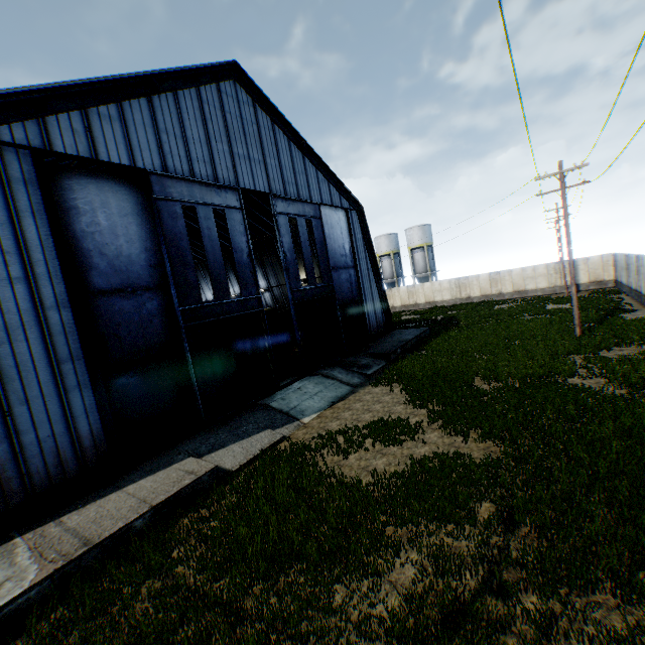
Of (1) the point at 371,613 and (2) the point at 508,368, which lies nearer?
(1) the point at 371,613

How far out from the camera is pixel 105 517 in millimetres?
8398

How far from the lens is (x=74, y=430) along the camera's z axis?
10070mm

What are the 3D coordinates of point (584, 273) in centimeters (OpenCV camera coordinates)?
(2924, -547, 3606)

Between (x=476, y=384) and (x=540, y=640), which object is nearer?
(x=540, y=640)

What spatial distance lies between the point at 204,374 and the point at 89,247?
623 centimetres

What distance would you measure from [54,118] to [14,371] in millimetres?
8053

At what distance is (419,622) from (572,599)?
8.05ft

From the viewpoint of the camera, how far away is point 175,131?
1379 cm

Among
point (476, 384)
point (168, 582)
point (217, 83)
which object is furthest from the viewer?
point (217, 83)

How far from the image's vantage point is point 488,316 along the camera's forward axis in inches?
1182

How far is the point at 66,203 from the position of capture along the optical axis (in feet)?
35.6

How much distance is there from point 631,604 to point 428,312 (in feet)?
119

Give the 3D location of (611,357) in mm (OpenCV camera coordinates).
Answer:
(12996, 1565, 14516)

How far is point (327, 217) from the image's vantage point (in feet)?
74.1

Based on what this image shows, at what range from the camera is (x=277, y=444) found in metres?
12.3

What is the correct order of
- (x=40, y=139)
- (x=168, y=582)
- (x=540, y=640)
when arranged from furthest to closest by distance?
1. (x=40, y=139)
2. (x=168, y=582)
3. (x=540, y=640)

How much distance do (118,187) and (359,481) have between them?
13.3 meters

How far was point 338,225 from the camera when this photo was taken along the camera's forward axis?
2369cm

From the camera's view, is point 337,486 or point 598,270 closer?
point 337,486

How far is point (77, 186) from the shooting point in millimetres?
11133

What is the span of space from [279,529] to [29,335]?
8.99 meters

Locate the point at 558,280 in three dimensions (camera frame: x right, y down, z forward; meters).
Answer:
(27.46, -4.86, 37.47)
